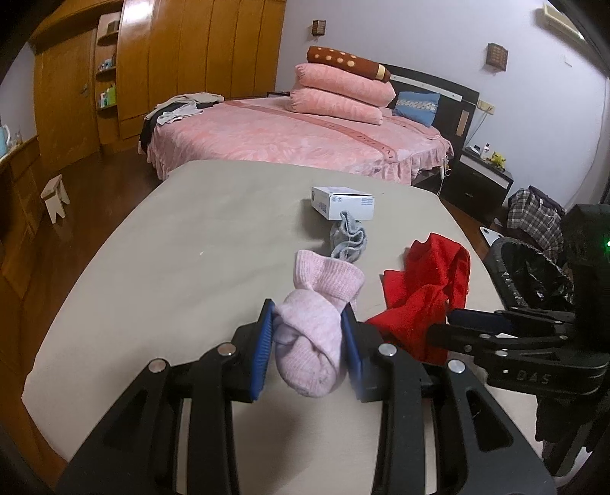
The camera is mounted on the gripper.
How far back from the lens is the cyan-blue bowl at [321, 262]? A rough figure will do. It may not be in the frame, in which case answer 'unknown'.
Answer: unknown
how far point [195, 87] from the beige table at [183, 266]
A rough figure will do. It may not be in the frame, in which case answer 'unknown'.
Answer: 312 centimetres
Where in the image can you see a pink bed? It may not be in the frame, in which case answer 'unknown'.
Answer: [297, 140]
